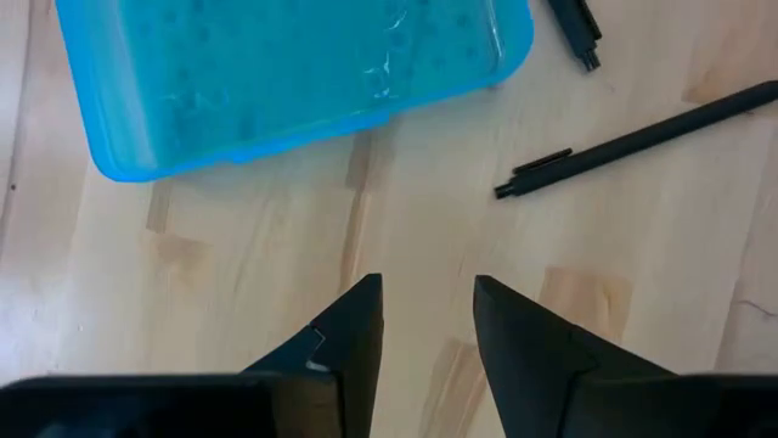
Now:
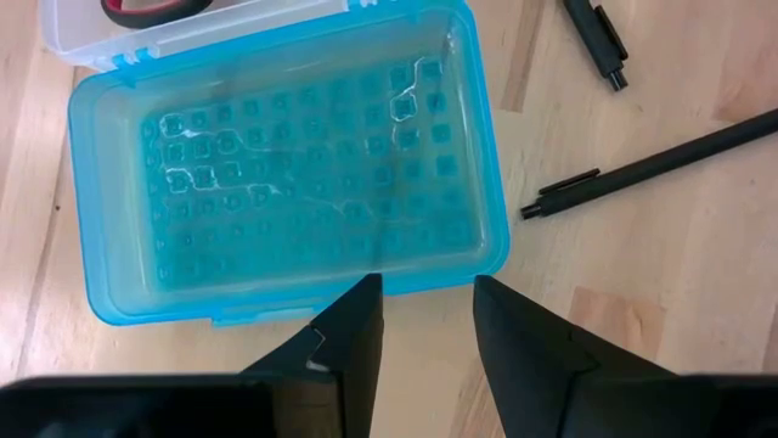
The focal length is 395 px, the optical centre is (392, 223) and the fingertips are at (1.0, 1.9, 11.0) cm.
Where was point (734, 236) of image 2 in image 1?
[698, 216]
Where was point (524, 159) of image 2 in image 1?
[498, 140]
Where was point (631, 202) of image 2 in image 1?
[602, 181]
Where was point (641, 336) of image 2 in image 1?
[609, 313]
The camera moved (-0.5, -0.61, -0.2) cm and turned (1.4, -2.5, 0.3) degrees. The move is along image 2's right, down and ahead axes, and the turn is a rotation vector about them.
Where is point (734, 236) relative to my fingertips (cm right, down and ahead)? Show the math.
In image 1: (698, 216)
Lens distortion: small, but there's too little parallax to triangulate reliably
Depth by eye: about 18.3 cm
Right of the camera: about 16.1 cm
Down from the camera: about 0.6 cm
Offset = (right, down, depth) - fingertips = (16.1, 0.6, 18.3) - (1.0, 1.9, 11.0) = (15.1, -1.3, 7.3) cm
Between the fingers? no
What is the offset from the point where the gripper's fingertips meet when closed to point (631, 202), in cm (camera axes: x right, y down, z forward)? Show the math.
In image 1: (602, 181)
Lens distortion: small, but there's too little parallax to triangulate reliably
Depth by eye: about 19.1 cm
Right of the camera = (x - centre x) * depth / focal length = (631 - 392) * 19.1 / 395 = 11.6 cm
Down from the camera = (y - centre y) * depth / focal length = (202 - 223) * 19.1 / 395 = -1.0 cm
Offset = (right, down, depth) - fingertips = (11.6, -1.0, 19.1) - (1.0, 1.9, 11.0) = (10.6, -2.9, 8.1) cm
Between the fingers? no
